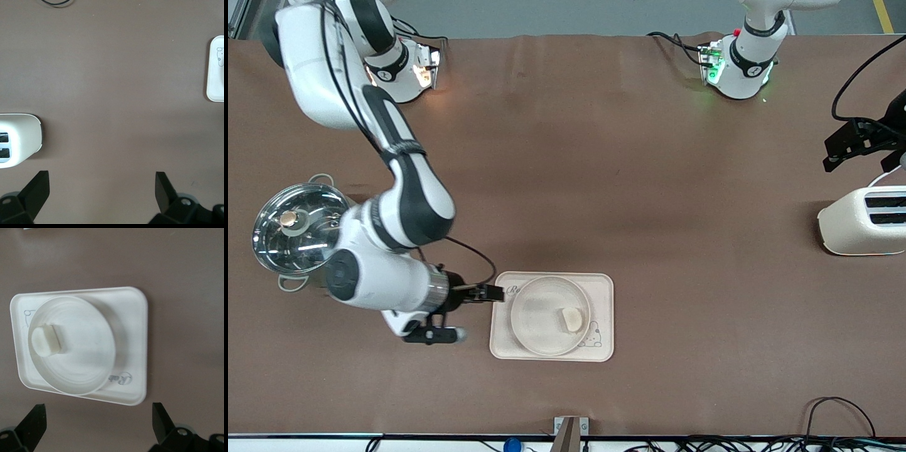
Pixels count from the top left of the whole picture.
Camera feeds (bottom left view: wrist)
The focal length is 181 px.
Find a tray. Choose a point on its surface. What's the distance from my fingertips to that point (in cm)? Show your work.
Where the fingertips would meet: at (99, 406), depth ≈ 16.4 cm
Tray: at (135, 344), depth ≈ 32.6 cm
Ahead = object depth − fingertip depth = 32.6 − 16.4 = 16.2 cm
Right of the fingertips ≈ 5.5 cm
Down from the fingertips ≈ -5.2 cm
Distance = √(ahead² + right² + down²) = √(16.2² + 5.5² + (-5.2)²) = 17.9 cm
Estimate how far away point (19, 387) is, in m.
0.46
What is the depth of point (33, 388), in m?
0.43
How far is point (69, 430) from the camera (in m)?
0.43
